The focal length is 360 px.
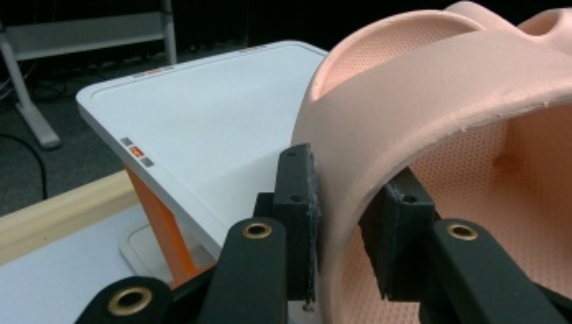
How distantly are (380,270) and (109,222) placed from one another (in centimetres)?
37.5

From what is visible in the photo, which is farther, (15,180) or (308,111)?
(15,180)

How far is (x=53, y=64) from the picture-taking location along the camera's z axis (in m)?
1.970

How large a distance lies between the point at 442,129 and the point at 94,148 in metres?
1.711

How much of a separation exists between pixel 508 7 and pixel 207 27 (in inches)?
76.64

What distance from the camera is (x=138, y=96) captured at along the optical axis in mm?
275

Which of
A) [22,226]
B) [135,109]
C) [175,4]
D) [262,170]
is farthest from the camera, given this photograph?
[175,4]

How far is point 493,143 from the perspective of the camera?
0.547 ft

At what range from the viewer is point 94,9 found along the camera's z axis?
1859 millimetres

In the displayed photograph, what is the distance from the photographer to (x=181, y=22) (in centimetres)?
232.5

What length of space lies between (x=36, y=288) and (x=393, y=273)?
358mm

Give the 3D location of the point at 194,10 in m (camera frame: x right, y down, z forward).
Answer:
(-0.600, -1.001, 2.342)

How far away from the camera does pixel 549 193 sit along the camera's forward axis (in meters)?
0.157

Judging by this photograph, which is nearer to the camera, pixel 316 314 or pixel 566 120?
pixel 316 314

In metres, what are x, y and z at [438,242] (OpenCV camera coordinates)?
(0.030, 0.016, 0.069)

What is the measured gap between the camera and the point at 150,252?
1.162 ft

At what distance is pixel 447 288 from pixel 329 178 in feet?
0.132

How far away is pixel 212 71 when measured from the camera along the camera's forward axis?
1.048 feet

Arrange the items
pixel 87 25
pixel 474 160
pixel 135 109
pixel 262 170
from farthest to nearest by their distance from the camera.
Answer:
1. pixel 87 25
2. pixel 135 109
3. pixel 262 170
4. pixel 474 160

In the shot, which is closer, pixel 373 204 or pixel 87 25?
pixel 373 204

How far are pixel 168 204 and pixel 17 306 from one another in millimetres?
222

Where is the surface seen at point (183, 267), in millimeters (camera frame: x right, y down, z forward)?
(-62, 64, 221)

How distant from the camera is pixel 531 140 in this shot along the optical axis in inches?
6.18
